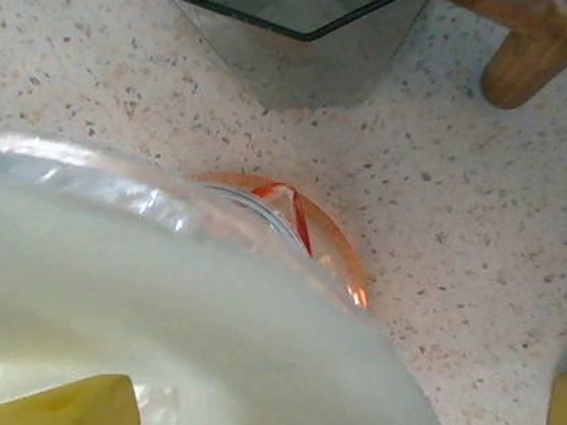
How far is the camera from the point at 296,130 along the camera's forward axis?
0.22m

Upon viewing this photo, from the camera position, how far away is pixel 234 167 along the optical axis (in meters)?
0.22

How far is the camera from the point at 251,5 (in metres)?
0.22

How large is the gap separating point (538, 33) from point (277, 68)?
0.07 metres

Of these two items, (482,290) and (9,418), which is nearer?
(9,418)

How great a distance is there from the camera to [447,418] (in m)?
0.22

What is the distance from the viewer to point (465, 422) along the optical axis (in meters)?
0.22

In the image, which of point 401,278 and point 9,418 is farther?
point 401,278

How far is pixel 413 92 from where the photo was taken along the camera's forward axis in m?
0.21

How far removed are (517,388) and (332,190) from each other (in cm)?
10.6

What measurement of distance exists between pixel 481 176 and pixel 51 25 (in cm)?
17.6

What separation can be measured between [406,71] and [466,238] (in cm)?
6.9

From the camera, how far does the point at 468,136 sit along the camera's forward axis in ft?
0.70

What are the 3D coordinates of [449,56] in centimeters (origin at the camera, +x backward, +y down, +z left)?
(-21.2, -6.0, -6.4)

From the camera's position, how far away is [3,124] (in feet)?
0.74

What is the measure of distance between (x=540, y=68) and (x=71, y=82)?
16.9 centimetres

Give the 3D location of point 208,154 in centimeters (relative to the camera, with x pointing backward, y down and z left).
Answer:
(-22.0, -2.2, 2.8)

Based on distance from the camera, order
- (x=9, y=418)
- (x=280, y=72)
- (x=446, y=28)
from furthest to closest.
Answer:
(x=446, y=28) → (x=280, y=72) → (x=9, y=418)

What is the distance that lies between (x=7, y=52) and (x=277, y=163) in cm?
11.2

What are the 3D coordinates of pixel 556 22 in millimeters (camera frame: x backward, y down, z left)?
(-126, -45, -64)

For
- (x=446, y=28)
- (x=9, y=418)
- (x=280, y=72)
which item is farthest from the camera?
(x=446, y=28)

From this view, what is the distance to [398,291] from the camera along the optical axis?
21.8 centimetres
